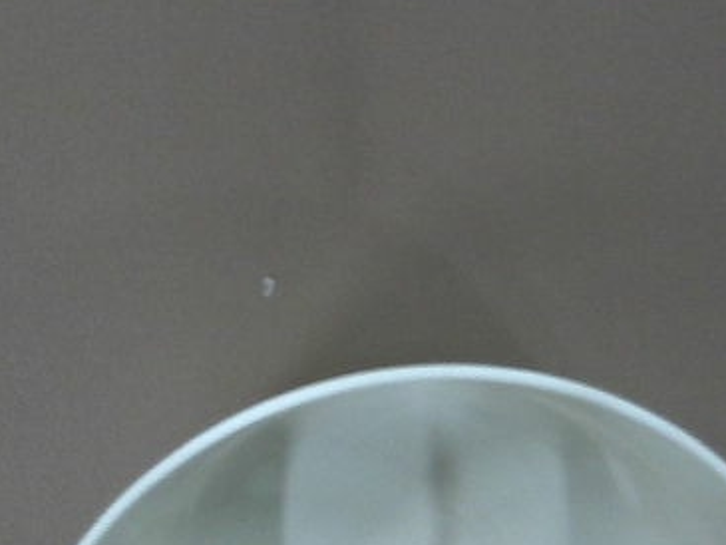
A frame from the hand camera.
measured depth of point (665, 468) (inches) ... 5.7
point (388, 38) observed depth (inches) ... 6.3
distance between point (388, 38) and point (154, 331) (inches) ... 2.6
